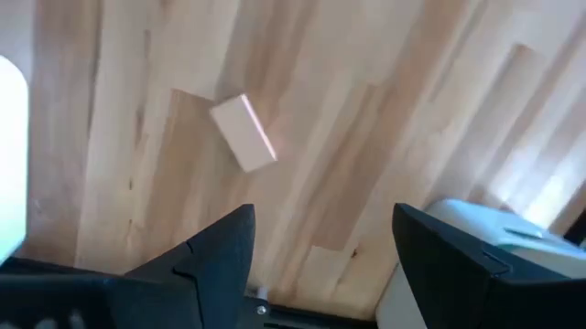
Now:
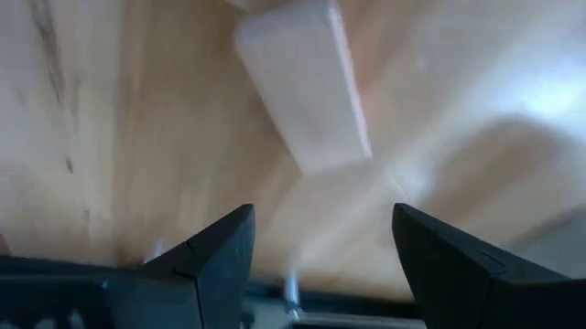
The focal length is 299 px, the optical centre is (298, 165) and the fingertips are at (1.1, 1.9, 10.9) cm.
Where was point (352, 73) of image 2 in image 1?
[259, 122]
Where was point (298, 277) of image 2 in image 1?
[268, 287]
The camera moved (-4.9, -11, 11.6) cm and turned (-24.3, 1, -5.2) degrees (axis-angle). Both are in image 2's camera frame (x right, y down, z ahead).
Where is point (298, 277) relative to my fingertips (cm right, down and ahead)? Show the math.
Match in image 1: (268, 287)
Lens distortion: small
Without the rotation = (268, 287) rotated by (24.3, -1, 5.2) degrees = (260, 151)
Parallax in y = 151 - 277 = -126 px
Pixels from centre = 151 - 165 = -14 px
Depth = (focal length * move down - pixels from centre * move ahead) / parallax = (299 * (-11) - (-14) * 11.6) / (-126) = (-3289 - (-162.4)) / (-126) = -3126.6 / (-126) = 24.8 cm
Right of the camera = (x - centre x) * depth / focal length = (298 - 298) * 24.8 / 299 = 0.0 cm
Down from the camera = (y - centre y) * depth / focal length = (277 - 165) * 24.8 / 299 = 9.3 cm
From the fingertips = (right, down, depth) - fingertips = (0.0, 9.3, 24.8) - (1.1, 1.9, 10.9) = (-1.1, 7.4, 13.9) cm
If I closed now, would that point be between the fingertips? no
